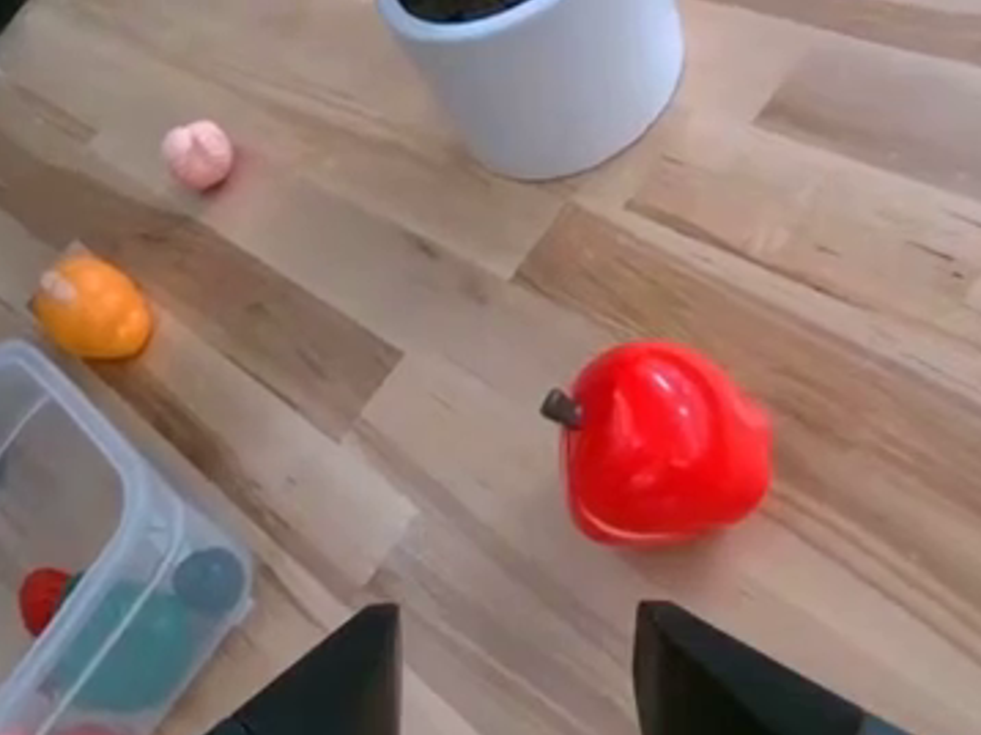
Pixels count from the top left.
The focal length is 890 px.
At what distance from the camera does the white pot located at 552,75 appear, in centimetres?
Close to 29.6cm.

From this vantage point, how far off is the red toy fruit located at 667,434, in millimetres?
I'd estimate 235mm.

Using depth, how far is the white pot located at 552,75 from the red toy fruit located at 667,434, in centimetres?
Around 14.0cm, point to point.

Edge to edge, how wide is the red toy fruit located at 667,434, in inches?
2.2in or so.

